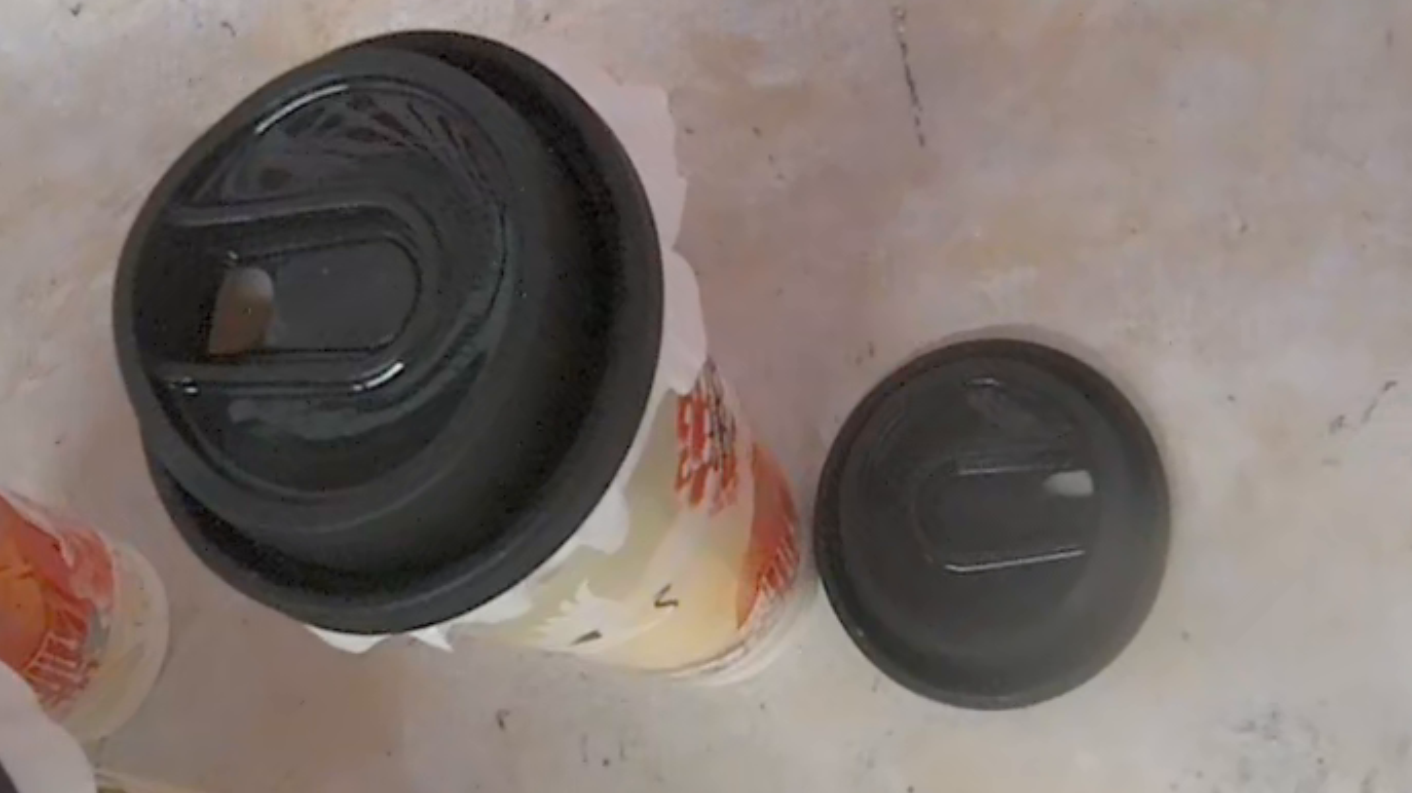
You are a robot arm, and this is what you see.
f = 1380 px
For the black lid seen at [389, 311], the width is 8.2 cm.
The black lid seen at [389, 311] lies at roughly 20.8 cm from the camera.
